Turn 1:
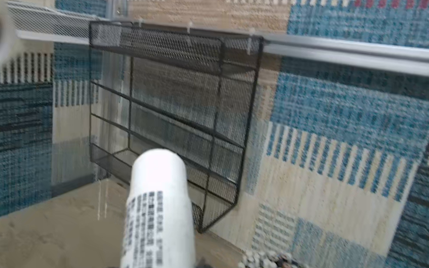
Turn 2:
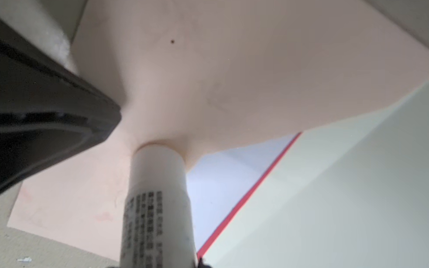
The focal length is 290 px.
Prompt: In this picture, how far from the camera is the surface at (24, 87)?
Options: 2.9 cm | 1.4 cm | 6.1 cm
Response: 6.1 cm

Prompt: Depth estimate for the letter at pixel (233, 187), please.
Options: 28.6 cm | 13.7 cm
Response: 13.7 cm

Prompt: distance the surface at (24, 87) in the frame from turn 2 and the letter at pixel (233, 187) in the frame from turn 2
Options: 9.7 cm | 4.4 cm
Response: 9.7 cm

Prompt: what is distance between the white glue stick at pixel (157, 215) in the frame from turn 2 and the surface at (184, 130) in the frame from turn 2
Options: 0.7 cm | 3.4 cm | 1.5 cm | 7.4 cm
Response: 3.4 cm

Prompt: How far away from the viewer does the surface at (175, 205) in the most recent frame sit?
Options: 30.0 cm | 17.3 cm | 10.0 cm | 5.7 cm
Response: 10.0 cm

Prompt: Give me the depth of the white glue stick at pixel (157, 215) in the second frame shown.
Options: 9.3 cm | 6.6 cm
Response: 9.3 cm

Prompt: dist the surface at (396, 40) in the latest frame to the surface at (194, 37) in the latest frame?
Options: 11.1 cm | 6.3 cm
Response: 6.3 cm

